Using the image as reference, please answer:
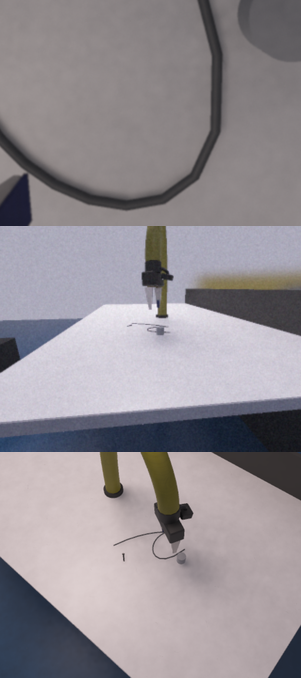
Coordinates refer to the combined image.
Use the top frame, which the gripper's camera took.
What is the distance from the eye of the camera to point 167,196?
244 mm

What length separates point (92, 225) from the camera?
0.833 feet

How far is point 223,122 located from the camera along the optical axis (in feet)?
0.785

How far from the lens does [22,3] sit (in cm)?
22.9

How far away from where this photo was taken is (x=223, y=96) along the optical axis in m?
0.236

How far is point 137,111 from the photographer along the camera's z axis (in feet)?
0.785

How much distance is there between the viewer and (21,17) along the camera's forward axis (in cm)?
23.1

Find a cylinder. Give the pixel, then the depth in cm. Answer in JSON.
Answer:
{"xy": [288, 16], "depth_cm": 19.3}

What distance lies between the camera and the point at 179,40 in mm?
231
